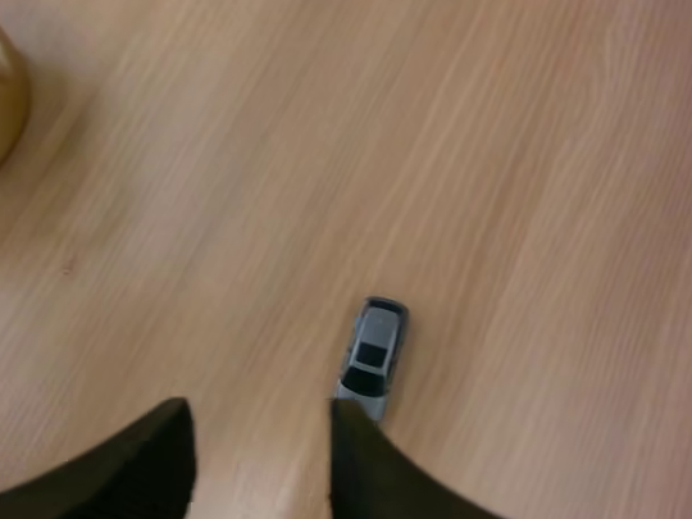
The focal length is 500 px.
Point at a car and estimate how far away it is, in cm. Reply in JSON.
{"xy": [381, 324], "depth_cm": 24.8}
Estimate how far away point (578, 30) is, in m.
0.290
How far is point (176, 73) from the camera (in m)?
0.292
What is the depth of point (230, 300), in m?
0.271
